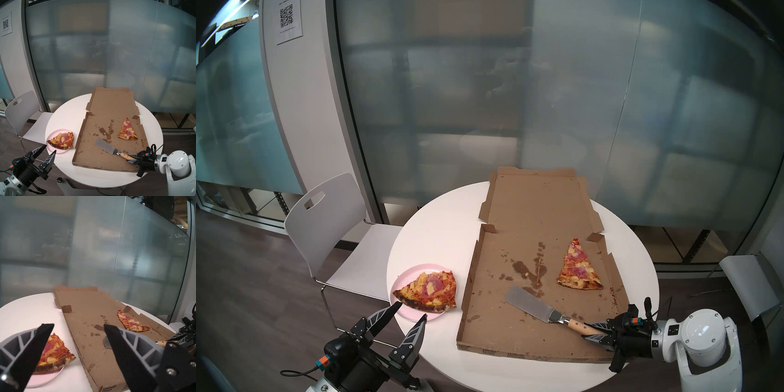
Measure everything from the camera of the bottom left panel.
Estimate the distance between the camera and pixel x=109, y=253. Answer in a sentence.

Relative to the camera, pixel x=109, y=253 sits at a depth of 1.095 m.

Is it more than 0.82 m from the camera to pixel x=158, y=332?

No.

Guess how far the slice at pixel x=58, y=350 is from the lens. Answer in a sentence.

The camera sees the slice at pixel x=58, y=350 at a depth of 0.271 m.

Work out how far the slice at pixel x=58, y=350 is from pixel x=109, y=253. Answer in a sentence.

A string stretched from the slice at pixel x=58, y=350 to pixel x=109, y=253 would measure 1.004 m.

Estimate the camera's range to pixel x=101, y=380. Tell me briefly.

The image puts pixel x=101, y=380 at a depth of 0.248 m.

the depth at pixel x=114, y=215? Answer in a sentence.

The distance between the camera and pixel x=114, y=215 comes out to 1.005 m.

Find the distance between pixel x=127, y=251 and the camera. Tell me briefly.

Measured from the camera, pixel x=127, y=251 is 1.167 m away.

Work out how much farther pixel x=147, y=242 lies from the camera than pixel x=26, y=251 does. Tell me briefly.

Depth-wise, pixel x=147, y=242 exceeds pixel x=26, y=251 by 0.445 m.

